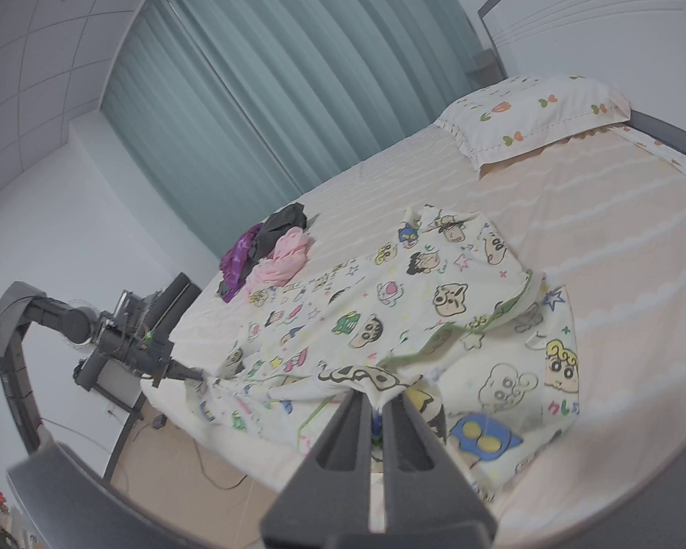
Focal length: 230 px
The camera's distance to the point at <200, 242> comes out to 265.2 cm.
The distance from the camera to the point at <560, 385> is 12.1 cm.
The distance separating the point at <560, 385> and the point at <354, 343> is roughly 23.0 cm.
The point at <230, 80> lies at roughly 132.1 cm from the camera.
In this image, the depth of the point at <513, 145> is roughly 34.4 cm.
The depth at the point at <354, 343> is 29.4 cm.
